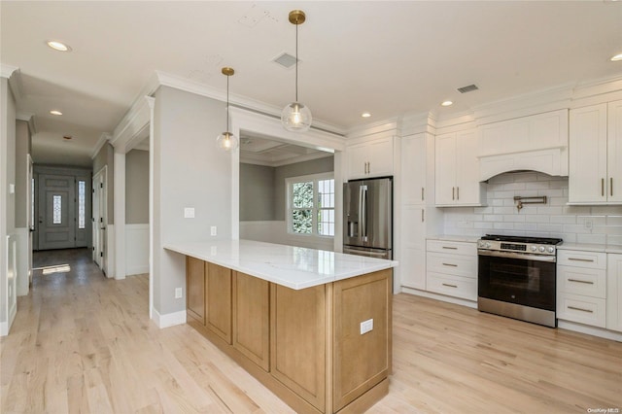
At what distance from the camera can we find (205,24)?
7.45ft

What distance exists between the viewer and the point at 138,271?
18.9ft

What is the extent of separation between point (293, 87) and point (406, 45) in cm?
134

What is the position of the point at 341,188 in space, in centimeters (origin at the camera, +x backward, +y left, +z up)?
(-517, -53, 33)

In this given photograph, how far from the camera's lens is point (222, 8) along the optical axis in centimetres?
209

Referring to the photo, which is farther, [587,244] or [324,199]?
[324,199]

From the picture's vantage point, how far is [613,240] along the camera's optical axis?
10.8ft

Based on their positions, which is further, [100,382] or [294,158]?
[294,158]

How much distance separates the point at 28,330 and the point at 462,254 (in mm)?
5017

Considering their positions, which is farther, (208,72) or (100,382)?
(208,72)

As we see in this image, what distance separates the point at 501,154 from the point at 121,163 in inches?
238

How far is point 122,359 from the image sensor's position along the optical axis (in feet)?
8.25

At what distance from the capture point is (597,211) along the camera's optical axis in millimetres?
3398

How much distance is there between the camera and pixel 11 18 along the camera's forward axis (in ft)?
7.23

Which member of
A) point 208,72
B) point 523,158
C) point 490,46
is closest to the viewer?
point 490,46

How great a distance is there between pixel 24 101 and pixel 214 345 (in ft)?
12.9

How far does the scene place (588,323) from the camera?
9.96ft

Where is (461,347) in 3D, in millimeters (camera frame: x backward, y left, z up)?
(-2768, -1390, -1300)

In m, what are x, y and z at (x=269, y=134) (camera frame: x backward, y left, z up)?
(-4.01, 0.55, 0.97)

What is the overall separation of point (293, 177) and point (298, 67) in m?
4.48

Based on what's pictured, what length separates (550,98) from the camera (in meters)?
3.38

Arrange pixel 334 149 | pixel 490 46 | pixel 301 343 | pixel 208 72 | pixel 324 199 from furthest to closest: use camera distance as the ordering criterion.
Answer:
pixel 324 199, pixel 334 149, pixel 208 72, pixel 490 46, pixel 301 343

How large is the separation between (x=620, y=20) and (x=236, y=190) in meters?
3.72
